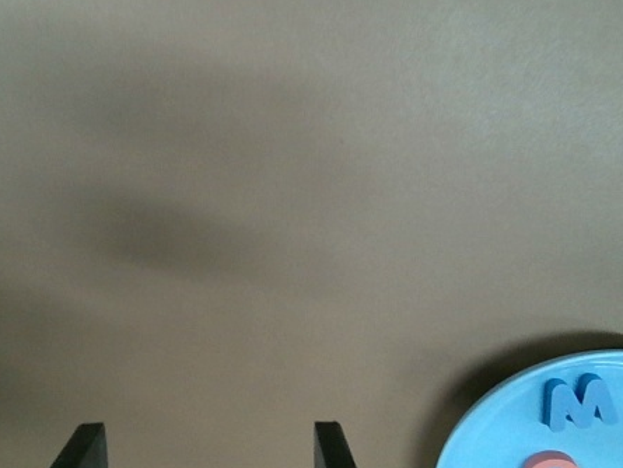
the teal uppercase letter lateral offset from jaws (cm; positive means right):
21.0
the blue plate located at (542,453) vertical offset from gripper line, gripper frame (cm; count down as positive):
8.8
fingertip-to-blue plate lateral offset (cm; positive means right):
19.6
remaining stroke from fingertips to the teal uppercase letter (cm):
14.4
